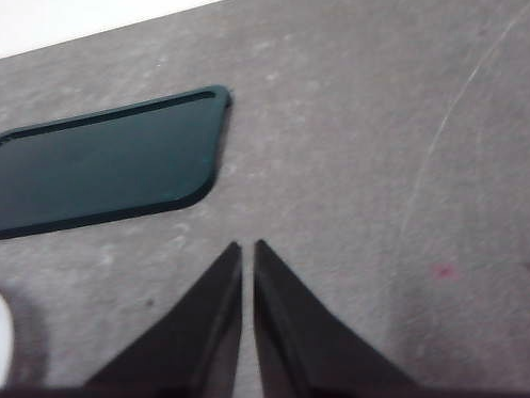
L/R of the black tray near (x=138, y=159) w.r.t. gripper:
left
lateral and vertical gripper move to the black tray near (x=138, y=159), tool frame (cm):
left by 8.9, then down by 8.6
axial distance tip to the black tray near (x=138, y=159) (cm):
26.3
